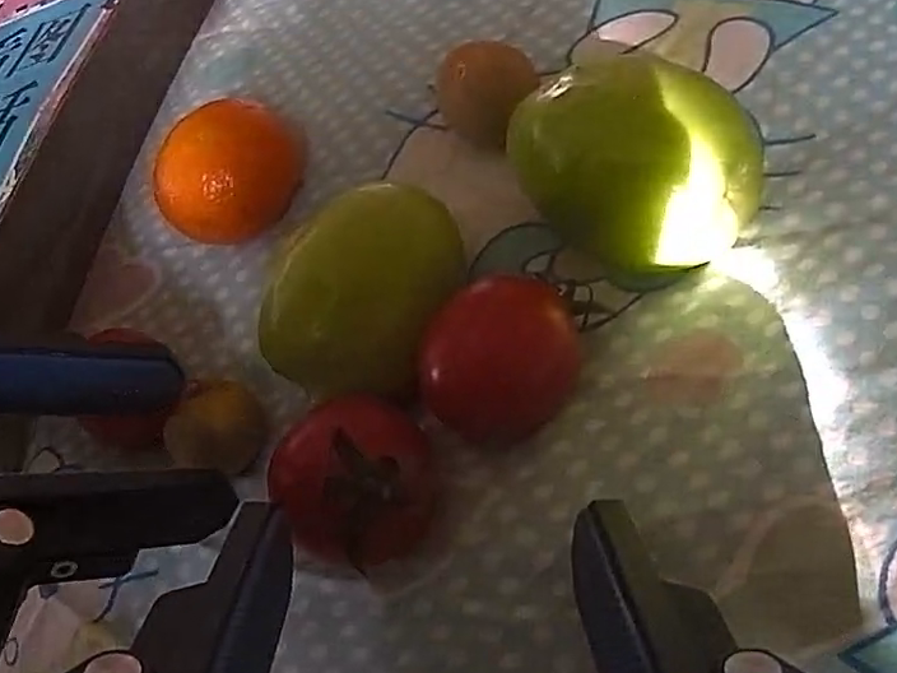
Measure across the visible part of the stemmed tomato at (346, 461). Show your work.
Real size ≈ 3.1 cm
Edges: (316, 406), (402, 561)
Apparent size = sqrt((402 - 316)^2 + (561 - 406)^2) = 177 px
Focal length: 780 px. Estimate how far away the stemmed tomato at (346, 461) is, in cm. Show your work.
Distance = focal length * real size / apparent size = 780 * 3.1 / 177 = 13.7 cm
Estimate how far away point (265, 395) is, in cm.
17.6
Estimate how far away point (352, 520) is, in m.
0.13
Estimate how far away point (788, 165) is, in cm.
15.1
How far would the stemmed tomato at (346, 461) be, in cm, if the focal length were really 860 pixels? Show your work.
Distance = focal length * real size / apparent size = 860 * 3.1 / 177 = 15.1 cm
